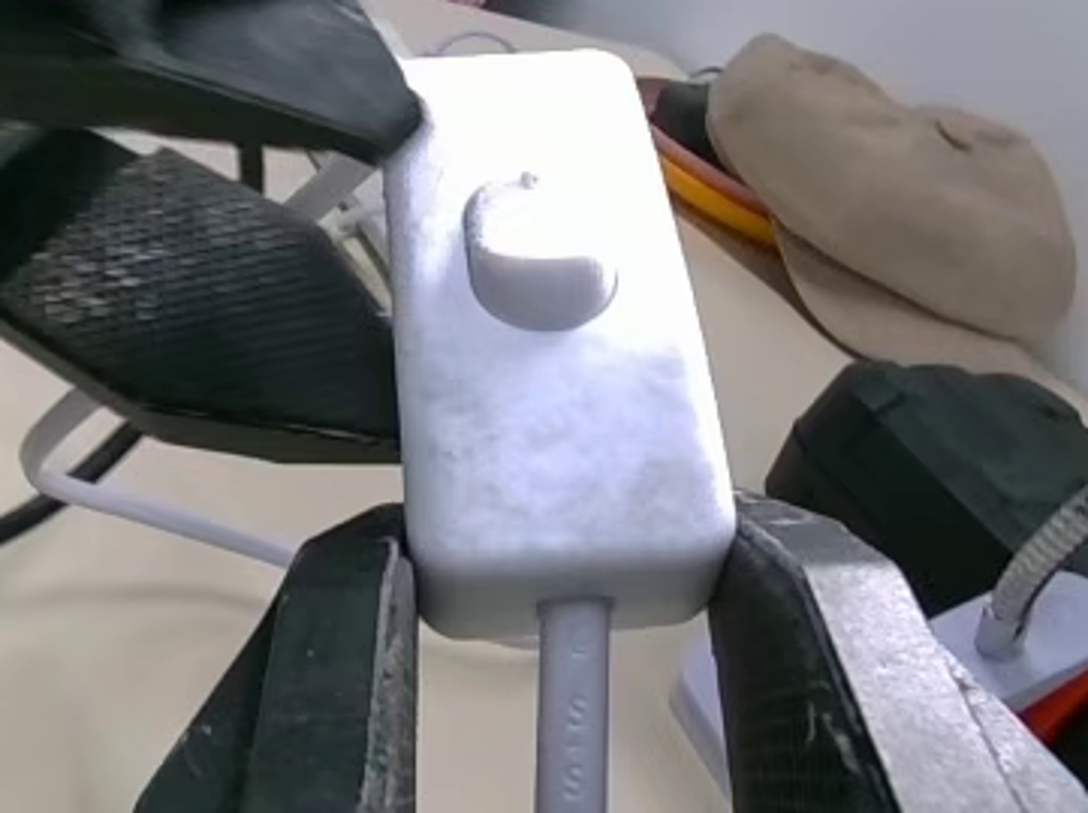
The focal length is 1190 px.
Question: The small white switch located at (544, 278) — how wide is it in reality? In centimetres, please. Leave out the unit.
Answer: 1.1

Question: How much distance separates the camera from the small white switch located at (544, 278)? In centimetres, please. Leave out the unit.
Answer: 9.5

